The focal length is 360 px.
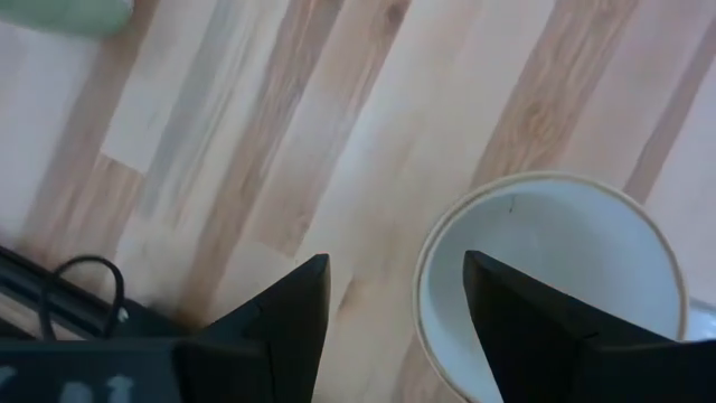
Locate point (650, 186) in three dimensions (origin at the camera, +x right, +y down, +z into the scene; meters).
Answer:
(0.190, -0.012, 0.236)

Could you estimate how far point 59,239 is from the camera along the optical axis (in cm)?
29.4

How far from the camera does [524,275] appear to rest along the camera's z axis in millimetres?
88

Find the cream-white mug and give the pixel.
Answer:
[559, 279]

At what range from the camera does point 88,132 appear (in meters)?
0.29

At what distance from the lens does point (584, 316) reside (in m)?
0.07

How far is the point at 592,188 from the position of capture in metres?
0.13

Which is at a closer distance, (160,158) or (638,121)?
(638,121)

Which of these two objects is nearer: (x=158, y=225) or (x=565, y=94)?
(x=565, y=94)

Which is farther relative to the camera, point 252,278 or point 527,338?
point 252,278

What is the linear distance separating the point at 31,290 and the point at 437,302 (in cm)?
31.9

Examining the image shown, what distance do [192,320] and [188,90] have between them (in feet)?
0.58

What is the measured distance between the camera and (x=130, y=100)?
0.28 meters

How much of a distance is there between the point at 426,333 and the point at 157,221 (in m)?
0.24

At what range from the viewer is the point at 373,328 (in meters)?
0.26

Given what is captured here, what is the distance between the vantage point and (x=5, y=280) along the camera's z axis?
28.9 centimetres

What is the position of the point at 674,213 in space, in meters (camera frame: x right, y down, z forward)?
(0.205, 0.005, 0.235)

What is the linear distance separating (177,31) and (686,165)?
0.37 meters
